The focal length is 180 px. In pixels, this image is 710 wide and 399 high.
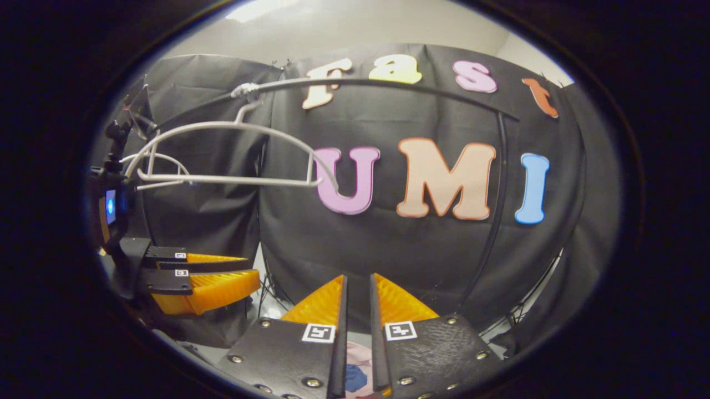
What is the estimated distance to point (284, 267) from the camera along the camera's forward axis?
841 mm

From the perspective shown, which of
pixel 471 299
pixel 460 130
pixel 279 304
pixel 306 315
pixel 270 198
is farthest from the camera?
pixel 279 304

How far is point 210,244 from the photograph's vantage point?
57.0 cm

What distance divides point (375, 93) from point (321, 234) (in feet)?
2.402

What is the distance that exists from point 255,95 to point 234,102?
73.8 cm

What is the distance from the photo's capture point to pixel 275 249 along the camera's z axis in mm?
834

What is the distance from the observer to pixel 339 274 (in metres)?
0.740

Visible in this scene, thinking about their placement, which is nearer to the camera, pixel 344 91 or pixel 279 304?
pixel 344 91

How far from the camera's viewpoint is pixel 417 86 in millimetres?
202

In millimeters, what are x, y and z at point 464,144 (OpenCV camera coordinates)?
(376, -232, 493)

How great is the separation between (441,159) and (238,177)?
0.887 meters

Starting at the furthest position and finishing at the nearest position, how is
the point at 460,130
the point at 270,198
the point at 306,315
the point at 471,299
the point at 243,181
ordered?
the point at 270,198
the point at 471,299
the point at 460,130
the point at 243,181
the point at 306,315

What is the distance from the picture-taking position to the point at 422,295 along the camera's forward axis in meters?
0.622

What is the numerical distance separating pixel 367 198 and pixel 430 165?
0.891 feet

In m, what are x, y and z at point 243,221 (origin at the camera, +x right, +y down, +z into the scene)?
(-0.570, 0.105, 0.748)

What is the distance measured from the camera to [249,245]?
2.607 feet

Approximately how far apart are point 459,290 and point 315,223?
72.0 cm

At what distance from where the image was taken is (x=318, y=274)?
777mm

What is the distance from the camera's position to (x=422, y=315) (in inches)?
3.02

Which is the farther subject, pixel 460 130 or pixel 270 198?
pixel 270 198

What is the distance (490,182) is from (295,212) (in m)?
0.821

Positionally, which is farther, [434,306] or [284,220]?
[284,220]

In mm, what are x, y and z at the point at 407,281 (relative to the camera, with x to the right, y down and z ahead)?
(212, 365, 640)
